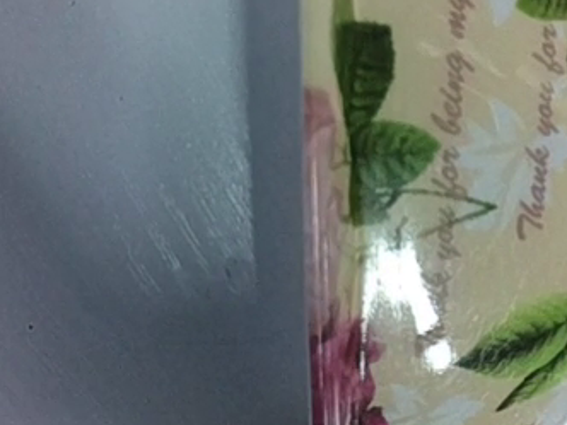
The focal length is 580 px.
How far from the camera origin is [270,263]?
86 millimetres

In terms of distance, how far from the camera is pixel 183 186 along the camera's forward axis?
0.265ft

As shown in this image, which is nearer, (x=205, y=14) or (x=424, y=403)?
(x=205, y=14)

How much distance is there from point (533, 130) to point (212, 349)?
61 millimetres

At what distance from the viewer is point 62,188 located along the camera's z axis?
78 millimetres

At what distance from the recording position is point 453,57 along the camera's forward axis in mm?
81

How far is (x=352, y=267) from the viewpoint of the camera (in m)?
0.087

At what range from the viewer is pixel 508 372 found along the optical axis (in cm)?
9.9

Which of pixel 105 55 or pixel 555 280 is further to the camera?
pixel 555 280

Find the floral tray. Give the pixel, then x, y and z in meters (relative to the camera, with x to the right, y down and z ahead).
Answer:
(521, 294), at (0.041, 0.015, 0.094)

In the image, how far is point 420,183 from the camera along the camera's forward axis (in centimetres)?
8.5

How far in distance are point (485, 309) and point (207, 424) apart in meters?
0.050

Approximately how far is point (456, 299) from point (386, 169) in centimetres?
2.6

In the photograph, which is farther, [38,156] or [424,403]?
[424,403]

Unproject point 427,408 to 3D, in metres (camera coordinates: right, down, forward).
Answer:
(0.025, 0.035, 0.097)

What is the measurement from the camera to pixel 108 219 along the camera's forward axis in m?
0.080

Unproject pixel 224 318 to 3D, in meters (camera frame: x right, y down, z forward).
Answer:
(-0.009, 0.016, 0.087)
